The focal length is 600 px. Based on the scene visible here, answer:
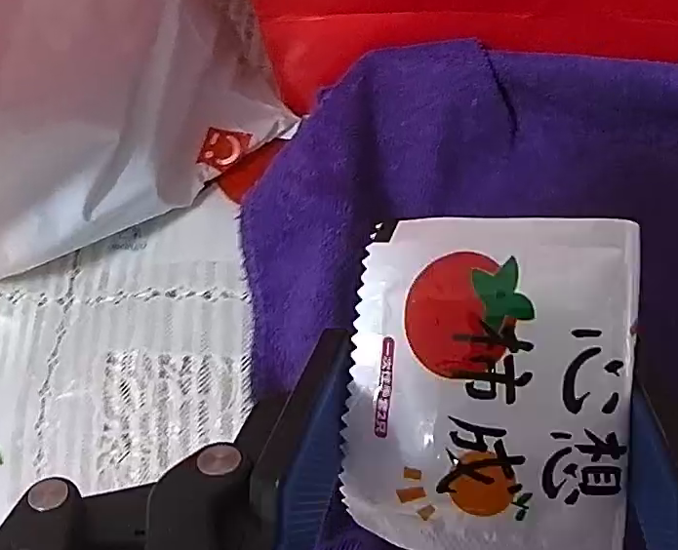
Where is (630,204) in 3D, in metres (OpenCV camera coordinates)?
(0.111, -0.026, 0.209)

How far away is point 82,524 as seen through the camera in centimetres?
7.8

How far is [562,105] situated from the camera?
0.215 meters

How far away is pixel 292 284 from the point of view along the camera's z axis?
0.591 ft

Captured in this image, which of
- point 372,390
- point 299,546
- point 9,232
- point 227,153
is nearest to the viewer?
point 299,546

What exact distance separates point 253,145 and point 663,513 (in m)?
0.209

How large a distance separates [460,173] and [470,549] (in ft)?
0.478

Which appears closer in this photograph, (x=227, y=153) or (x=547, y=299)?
(x=547, y=299)

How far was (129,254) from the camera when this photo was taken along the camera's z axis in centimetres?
23.4

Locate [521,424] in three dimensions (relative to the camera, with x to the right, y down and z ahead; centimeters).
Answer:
(3.0, 2.6, 9.7)

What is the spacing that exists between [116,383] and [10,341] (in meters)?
0.057

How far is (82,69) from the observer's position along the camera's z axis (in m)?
0.171

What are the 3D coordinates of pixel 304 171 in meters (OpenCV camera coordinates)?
(-0.011, -0.033, 0.192)

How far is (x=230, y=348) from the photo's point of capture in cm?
21.2

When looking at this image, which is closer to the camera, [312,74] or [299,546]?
[299,546]

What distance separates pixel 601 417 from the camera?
0.301ft

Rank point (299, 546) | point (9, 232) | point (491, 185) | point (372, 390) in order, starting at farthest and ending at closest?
point (491, 185) > point (9, 232) > point (372, 390) > point (299, 546)

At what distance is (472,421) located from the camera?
0.327 feet

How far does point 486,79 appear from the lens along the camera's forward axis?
0.674ft

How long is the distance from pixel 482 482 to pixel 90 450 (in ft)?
0.517

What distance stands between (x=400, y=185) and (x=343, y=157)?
0.027 m

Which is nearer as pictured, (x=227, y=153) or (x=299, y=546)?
(x=299, y=546)

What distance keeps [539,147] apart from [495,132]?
0.021 m
